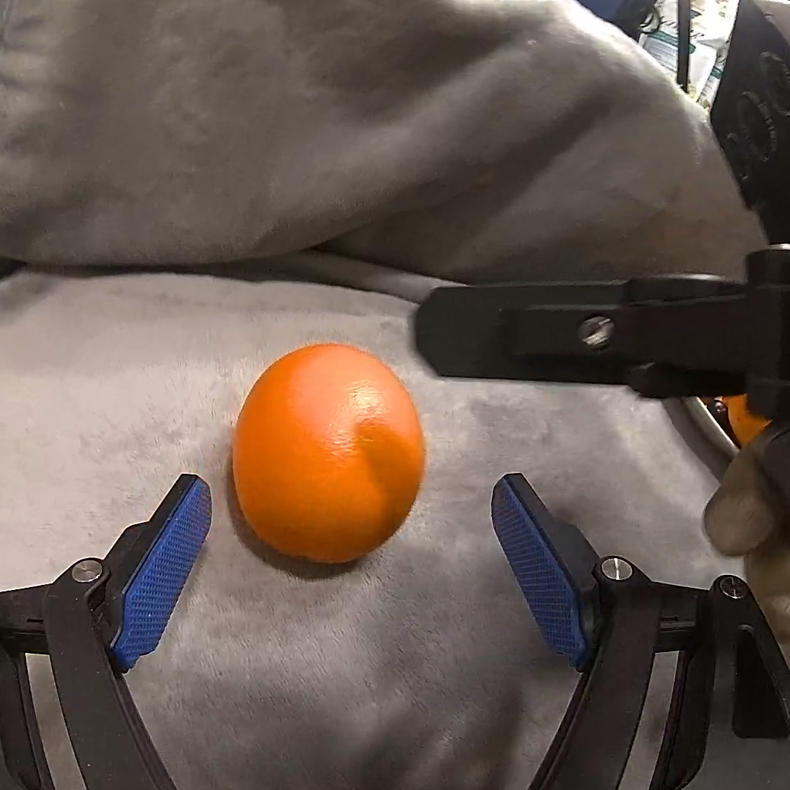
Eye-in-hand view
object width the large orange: 6.0 centimeters.
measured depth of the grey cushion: 14.4 centimeters.
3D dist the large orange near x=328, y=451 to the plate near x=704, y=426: 28.1 centimeters.
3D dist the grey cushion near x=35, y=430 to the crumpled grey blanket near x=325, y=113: 18.8 centimeters.
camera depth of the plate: 23.8 centimeters.
